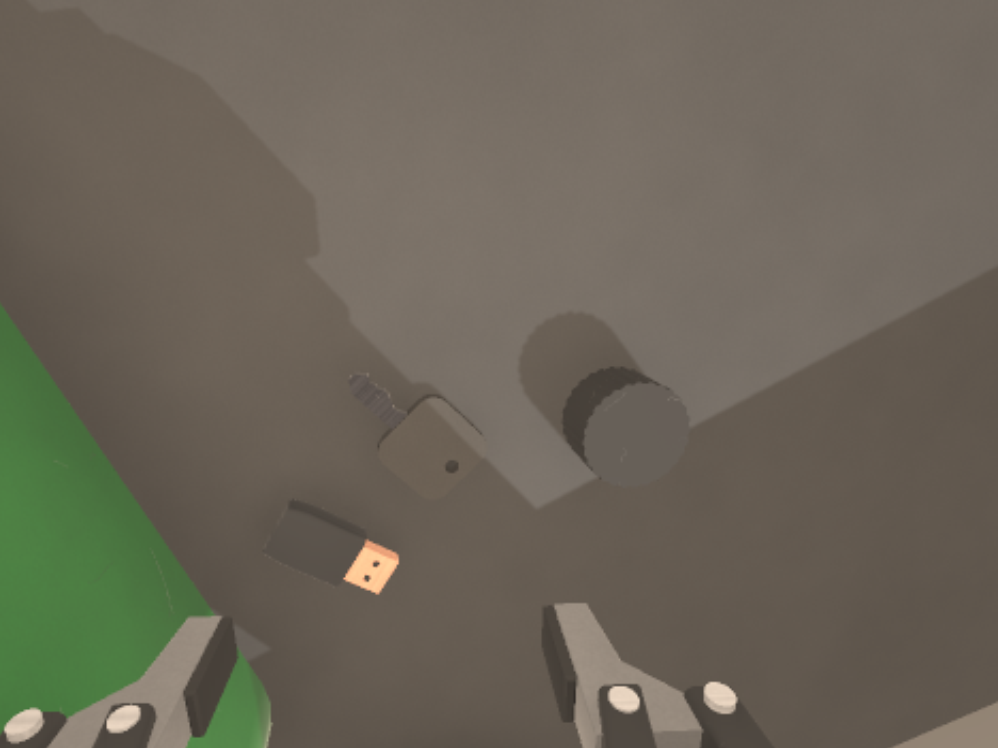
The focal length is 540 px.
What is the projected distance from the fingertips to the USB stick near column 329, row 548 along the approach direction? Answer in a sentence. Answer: For the fingertips to be even with the USB stick near column 329, row 548, the arm must advance 0.040 m.
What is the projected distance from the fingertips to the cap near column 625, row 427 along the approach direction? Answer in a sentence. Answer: For the fingertips to be even with the cap near column 625, row 427, the arm must advance 0.041 m.
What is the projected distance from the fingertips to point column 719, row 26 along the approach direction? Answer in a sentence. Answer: For the fingertips to be even with point column 719, row 26, the arm must advance 0.061 m.
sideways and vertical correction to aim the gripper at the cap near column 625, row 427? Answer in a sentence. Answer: In the wrist camera view, aligning the jaws with the cap near column 625, row 427 takes a move of 0.060 m to the right and 0.028 m up.
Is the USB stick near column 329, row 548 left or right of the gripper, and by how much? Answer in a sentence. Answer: The TCP must translate sideways to align with the USB stick near column 329, row 548, by 0.020 m to the left.
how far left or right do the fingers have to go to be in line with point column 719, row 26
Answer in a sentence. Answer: The lateral offset of point column 719, row 26 from the gripper fingertips is 0.081 m to the right.
